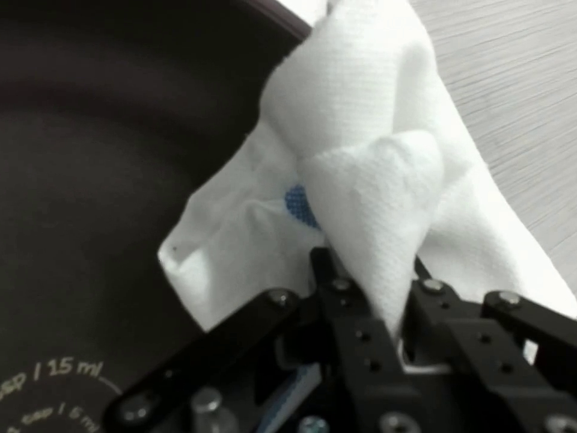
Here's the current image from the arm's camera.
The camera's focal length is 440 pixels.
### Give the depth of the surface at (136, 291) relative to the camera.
Looking through the camera, the surface at (136, 291) is about 174 mm away.

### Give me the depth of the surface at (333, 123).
Relative to the camera, the surface at (333, 123) sits at a depth of 137 mm.

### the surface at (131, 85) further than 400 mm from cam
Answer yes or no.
no

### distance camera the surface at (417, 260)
From the viewpoint of this photo, the surface at (417, 260) is 154 mm away.

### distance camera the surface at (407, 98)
Measured from the camera, the surface at (407, 98) is 144 mm away.

